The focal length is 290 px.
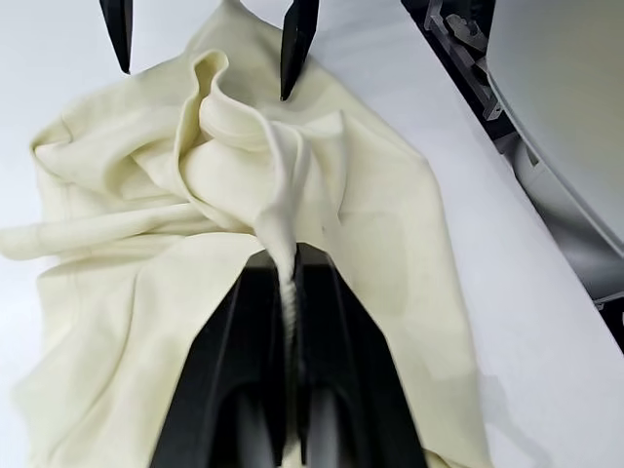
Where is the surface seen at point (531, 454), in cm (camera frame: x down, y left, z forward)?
(8.1, -8.6, 11.3)

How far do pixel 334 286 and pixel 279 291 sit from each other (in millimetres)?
13

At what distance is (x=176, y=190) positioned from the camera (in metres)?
0.14

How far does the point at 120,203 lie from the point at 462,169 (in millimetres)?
198

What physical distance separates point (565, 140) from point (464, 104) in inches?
4.05

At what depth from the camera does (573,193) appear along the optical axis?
0.12 metres

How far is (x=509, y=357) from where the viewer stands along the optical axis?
131 mm

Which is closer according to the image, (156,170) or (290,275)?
(290,275)

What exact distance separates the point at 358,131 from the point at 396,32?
15.5 cm

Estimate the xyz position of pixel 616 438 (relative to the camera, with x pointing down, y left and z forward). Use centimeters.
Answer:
(7.5, -12.0, 11.1)

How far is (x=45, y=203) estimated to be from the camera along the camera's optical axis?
0.17 metres

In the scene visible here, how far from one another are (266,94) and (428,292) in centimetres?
14.9

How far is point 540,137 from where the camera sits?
134 mm

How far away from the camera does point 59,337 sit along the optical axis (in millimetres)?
142

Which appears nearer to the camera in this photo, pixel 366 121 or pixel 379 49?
pixel 366 121

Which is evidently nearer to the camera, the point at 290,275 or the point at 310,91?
the point at 290,275

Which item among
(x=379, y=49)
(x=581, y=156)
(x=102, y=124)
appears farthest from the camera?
(x=379, y=49)

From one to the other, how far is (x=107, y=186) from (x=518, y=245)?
0.21 metres

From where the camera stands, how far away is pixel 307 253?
73 millimetres

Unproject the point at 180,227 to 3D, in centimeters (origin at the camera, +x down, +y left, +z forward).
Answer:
(-0.8, 6.1, 14.1)

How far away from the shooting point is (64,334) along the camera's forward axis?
0.14 metres

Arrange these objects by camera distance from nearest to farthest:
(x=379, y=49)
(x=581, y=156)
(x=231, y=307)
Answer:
(x=231, y=307) → (x=581, y=156) → (x=379, y=49)

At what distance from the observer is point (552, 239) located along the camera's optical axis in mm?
154
